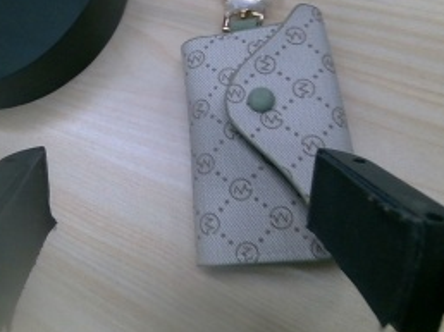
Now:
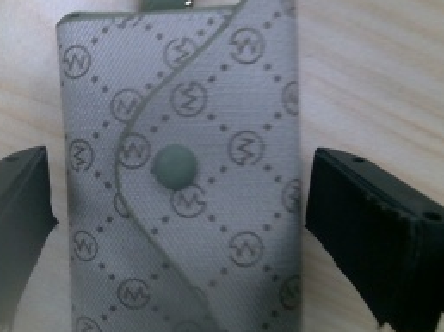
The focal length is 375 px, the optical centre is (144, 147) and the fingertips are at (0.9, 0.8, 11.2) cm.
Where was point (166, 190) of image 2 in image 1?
[257, 113]
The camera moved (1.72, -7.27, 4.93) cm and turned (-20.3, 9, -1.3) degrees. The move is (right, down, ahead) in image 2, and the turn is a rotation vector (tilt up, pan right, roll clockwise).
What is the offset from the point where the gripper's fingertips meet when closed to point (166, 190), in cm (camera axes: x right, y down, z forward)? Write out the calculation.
In image 1: (257, 113)
Lens distortion: small
With the camera's turn undone = (257, 113) rotated by (20.3, -9, 1.3) degrees = (205, -26)
Disparity in y = -26 − 190 = -216 px
Pixels from centre = -26 − 147 = -173 px
Depth = (focal length × move down − pixels from centre × move ahead) / disparity = (375 × (-7.27) − (-173) × 4.93) / (-216) = (-2726.25 − (-852.89)) / (-216) = -1873.36 / (-216) = 8.7 cm
Right of the camera = (x − centre x) × depth / focal length = (166 − 144) × 8.7 / 375 = 0.5 cm
Down from the camera = (y − centre y) × depth / focal length = (190 − 147) × 8.7 / 375 = 1.0 cm
From the fingertips = (right, down, depth) − fingertips = (0.5, 1.0, 8.7) − (0.9, 0.8, 11.2) = (-0.4, 0.2, -2.5) cm
Is that point where the fingertips would close? yes
